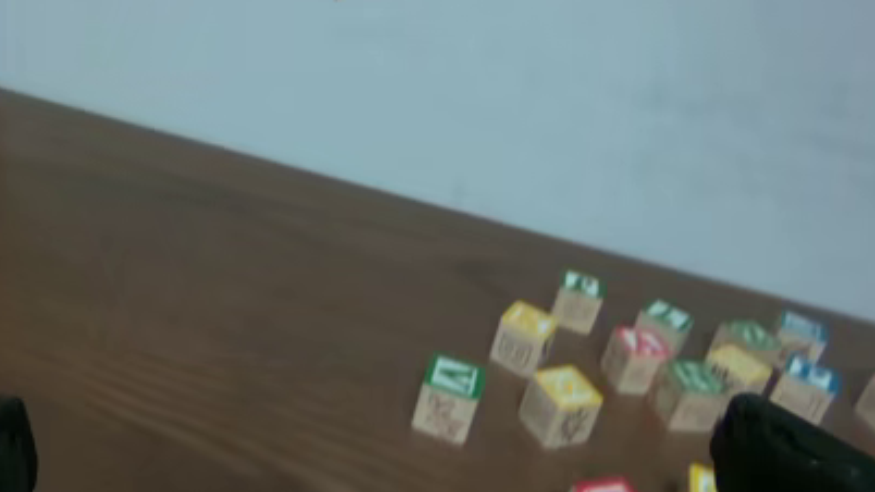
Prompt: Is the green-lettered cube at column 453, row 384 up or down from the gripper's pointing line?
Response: down

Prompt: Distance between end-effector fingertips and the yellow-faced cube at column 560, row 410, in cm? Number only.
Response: 31.1

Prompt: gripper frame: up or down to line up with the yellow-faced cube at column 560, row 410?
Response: down

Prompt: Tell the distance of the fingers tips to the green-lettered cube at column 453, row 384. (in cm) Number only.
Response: 29.2

